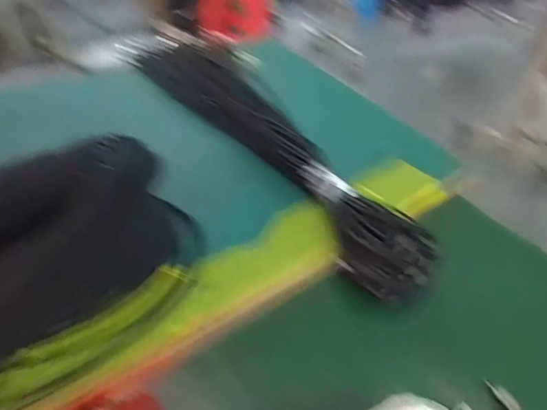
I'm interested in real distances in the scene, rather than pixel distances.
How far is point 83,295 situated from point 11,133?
2.114 ft

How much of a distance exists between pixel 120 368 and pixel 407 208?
15.99 inches

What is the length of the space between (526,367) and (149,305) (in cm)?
51.6

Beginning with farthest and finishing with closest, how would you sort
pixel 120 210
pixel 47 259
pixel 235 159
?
pixel 235 159 → pixel 120 210 → pixel 47 259

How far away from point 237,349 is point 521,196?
1.782 metres

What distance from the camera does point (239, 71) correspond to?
90.5 cm

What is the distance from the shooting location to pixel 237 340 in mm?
475

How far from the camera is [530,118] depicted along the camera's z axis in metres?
1.918

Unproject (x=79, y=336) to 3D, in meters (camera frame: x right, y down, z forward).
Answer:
(-0.189, 0.128, 0.437)

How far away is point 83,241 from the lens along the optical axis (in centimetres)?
44.6

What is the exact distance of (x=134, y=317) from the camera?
45.7 cm

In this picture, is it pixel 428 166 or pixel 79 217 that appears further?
pixel 428 166

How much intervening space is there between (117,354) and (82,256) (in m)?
0.105

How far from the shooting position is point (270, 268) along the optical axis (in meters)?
0.509

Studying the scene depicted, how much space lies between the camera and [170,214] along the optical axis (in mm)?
534

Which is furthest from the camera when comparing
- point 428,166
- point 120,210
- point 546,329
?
point 428,166

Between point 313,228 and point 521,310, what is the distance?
34.8 centimetres

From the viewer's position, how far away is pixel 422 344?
652 millimetres

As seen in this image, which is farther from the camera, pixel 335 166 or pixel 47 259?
pixel 335 166

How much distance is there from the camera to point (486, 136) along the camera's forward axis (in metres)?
2.022

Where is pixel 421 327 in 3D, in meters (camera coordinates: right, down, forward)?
(0.235, 0.195, 0.660)

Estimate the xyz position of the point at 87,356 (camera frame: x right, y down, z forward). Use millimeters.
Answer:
(-177, 145, 425)

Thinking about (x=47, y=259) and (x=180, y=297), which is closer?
(x=47, y=259)
